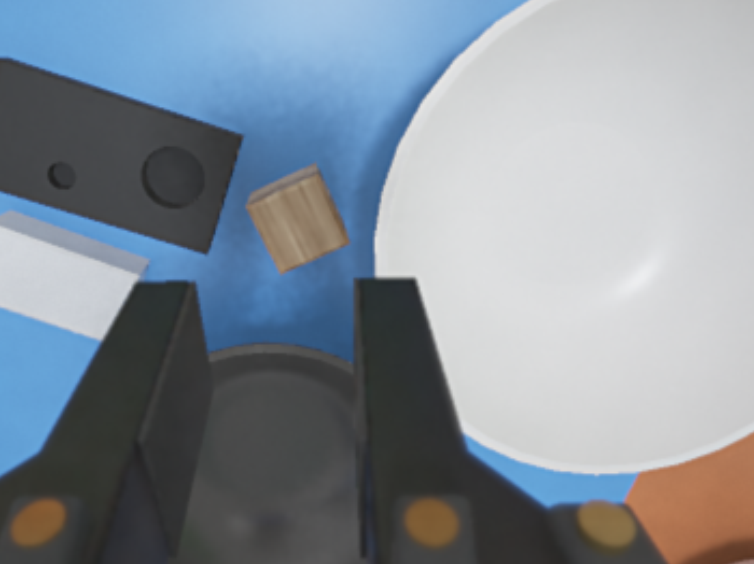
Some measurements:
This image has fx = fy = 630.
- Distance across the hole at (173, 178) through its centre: 0.8 inches
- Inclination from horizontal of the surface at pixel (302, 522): 35°
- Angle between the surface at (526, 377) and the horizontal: 54°
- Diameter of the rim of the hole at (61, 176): 0.4 inches
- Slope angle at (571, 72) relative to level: 38°
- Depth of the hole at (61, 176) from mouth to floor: 0.2 inches
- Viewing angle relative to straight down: 21°
